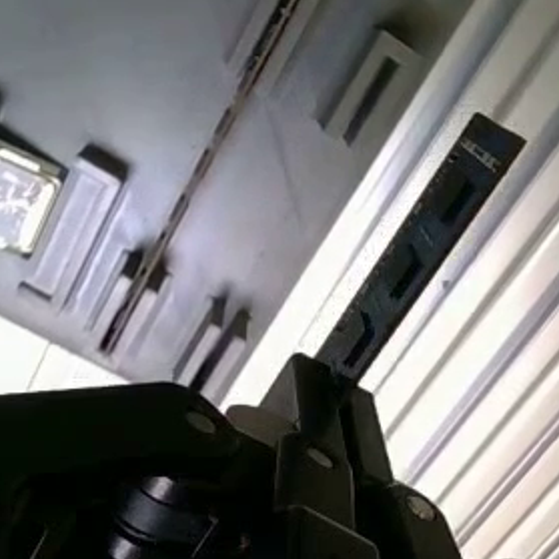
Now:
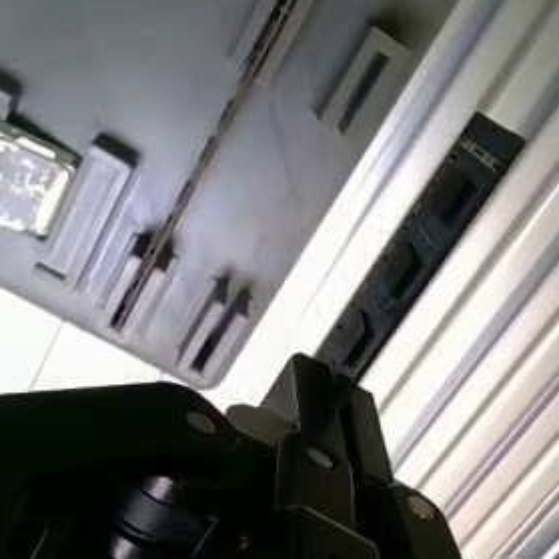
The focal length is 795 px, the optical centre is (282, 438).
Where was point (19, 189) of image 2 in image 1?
[0, 204]
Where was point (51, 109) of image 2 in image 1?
[34, 119]
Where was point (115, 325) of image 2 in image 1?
[104, 349]
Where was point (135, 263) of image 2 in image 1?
[125, 283]
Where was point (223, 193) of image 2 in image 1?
[220, 207]
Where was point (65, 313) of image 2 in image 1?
[51, 336]
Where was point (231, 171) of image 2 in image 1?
[228, 184]
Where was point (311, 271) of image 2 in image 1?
[314, 290]
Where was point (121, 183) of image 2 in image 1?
[110, 197]
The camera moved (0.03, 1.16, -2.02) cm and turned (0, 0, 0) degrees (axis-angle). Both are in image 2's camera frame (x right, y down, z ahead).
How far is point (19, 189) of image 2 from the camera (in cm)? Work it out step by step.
Match in image 1: (0, 204)
Lens distortion: small
With the camera's turn undone = (0, 204) rotated by (0, 0, 0) degrees = (0, 204)
Parallax in x = 0 - 19 = -19 px
Pixels from centre = 0 - 282 = -282 px
Depth = (focal length · move right - pixels from centre · move ahead) / parallax = (795 · 0.03 - (-282) · (-2.02)) / (-19) = (23.85 - 569.64) / (-19) = -545.79 / (-19) = 28.7 cm
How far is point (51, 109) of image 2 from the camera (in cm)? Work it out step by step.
Match in image 1: (34, 119)
Lens distortion: small
With the camera's turn undone = (34, 119) rotated by (0, 0, 0) degrees = (34, 119)
Parallax in x = 34 - 51 = -17 px
Pixels from centre = 34 - 282 = -248 px
Depth = (focal length · move right - pixels from centre · move ahead) / parallax = (795 · 0.03 - (-248) · (-2.02)) / (-17) = (23.85 - 500.96) / (-17) = -477.11 / (-17) = 28.1 cm
